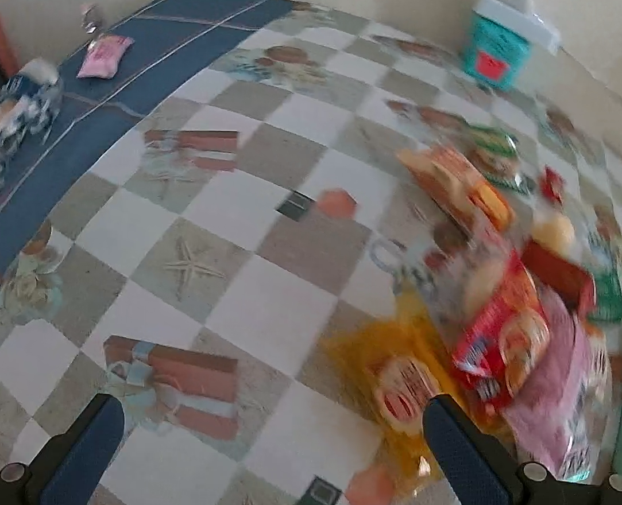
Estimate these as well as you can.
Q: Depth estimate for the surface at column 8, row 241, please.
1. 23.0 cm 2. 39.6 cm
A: 1
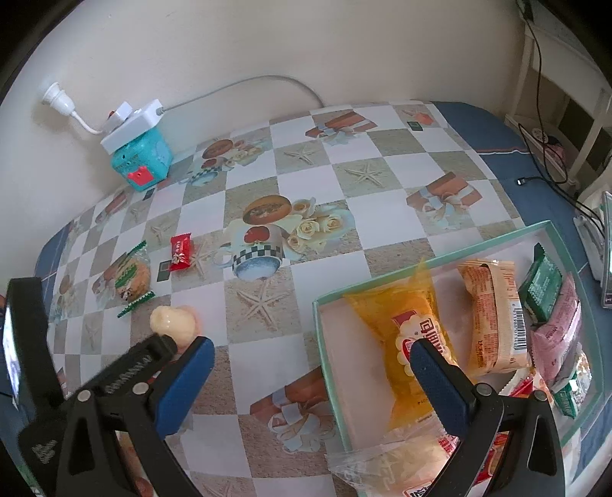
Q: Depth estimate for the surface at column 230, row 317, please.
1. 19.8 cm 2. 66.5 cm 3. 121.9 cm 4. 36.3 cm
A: 1
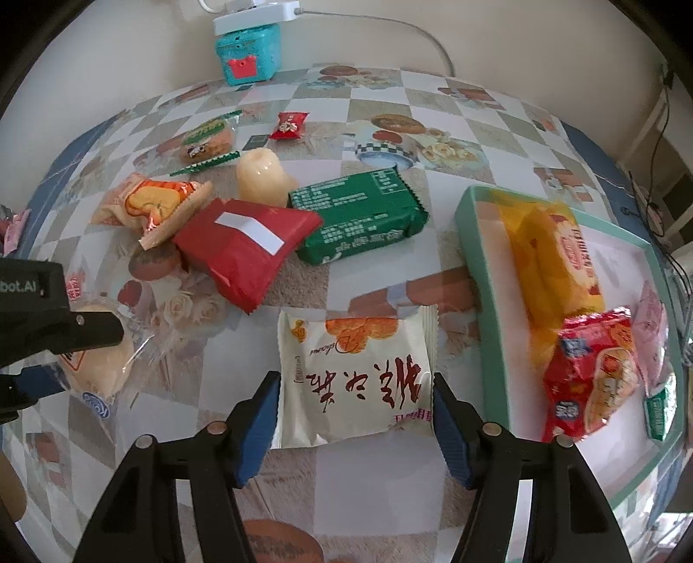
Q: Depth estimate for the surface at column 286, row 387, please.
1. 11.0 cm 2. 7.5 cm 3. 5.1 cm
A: 1
